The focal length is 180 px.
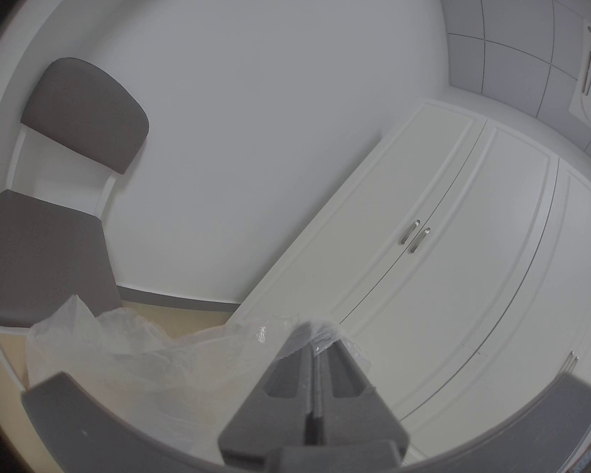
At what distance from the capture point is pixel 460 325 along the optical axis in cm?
38.7

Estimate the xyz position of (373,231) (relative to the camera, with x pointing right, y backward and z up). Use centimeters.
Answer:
(29.3, -64.7, 1.8)

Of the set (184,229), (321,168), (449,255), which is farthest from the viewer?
(321,168)

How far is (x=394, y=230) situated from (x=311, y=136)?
569 millimetres

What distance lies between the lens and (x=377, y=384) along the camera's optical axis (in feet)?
1.506

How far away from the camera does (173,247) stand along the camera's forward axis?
724 mm

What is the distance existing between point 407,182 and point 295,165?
0.511 meters

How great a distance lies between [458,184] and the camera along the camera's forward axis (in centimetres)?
50.9

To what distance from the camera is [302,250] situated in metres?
0.792

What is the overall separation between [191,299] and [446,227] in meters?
1.257

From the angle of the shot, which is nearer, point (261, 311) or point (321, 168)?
point (261, 311)

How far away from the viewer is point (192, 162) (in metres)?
0.581

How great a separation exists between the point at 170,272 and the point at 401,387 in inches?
41.01

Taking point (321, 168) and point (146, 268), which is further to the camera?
point (321, 168)

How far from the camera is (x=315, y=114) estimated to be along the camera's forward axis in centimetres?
72.8

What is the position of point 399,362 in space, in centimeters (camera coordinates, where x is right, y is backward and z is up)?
(32.1, -45.1, -40.3)

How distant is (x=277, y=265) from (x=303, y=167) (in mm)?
493

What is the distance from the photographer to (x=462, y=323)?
0.385 m

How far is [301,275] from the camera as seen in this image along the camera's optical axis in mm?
755

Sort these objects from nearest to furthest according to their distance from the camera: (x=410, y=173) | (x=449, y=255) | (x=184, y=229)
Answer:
(x=449, y=255)
(x=410, y=173)
(x=184, y=229)

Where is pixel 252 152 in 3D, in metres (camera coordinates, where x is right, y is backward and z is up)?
(-0.177, -0.690, 0.338)

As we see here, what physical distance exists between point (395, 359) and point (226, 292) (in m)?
0.982

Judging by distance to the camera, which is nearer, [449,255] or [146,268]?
[449,255]
